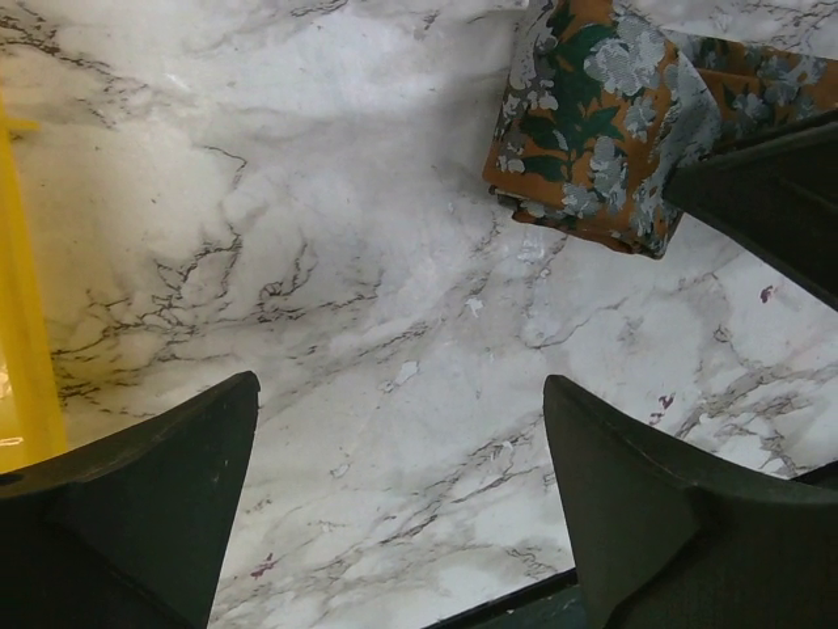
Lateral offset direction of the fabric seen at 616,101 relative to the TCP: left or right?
right

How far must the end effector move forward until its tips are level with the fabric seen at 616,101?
6.8 cm

